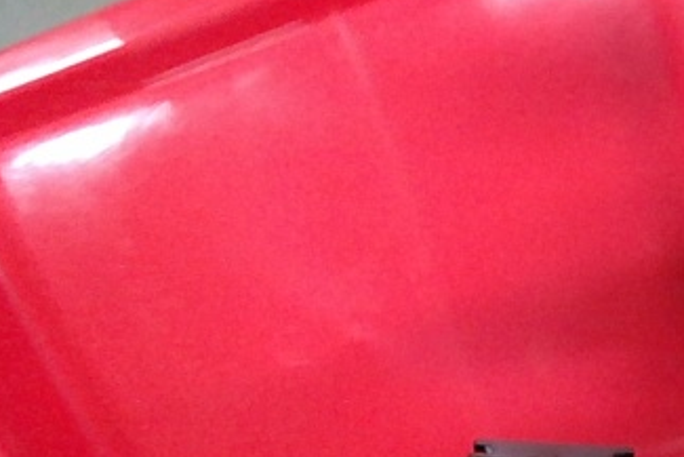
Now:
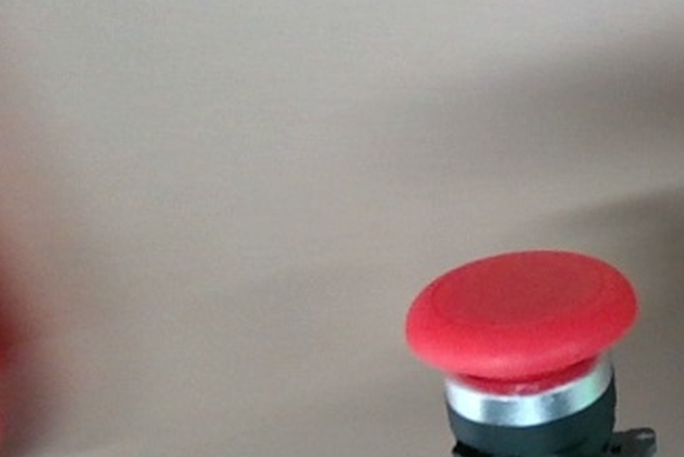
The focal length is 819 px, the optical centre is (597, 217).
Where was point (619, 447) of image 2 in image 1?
moved
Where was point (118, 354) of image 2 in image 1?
out of view
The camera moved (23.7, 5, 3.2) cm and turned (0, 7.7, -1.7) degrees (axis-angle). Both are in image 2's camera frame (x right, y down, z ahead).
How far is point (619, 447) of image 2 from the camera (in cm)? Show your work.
In image 1: it moved, so can't triangulate
Estimated depth ≈ 15.5 cm
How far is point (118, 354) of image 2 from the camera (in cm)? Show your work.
In image 1: out of view, so can't triangulate
Estimated depth ≈ 26.8 cm
